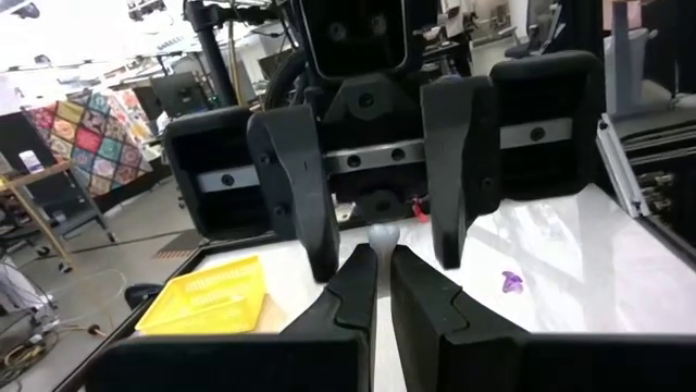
Query: Tell me how far it is between the surface at [67, 357] and the surface at [284, 315].
Result: 97.3 in
Query: I'd like the distance from the camera to the surface at [36, 170].
Result: 137.3 in
Query: Distance of the surface at [284, 315] from camera < 9.3 in?
Result: no
Query: Estimate, in the real 3D scene, the distance from the surface at [382, 353] to the surface at [185, 186].
Result: 11.0 in
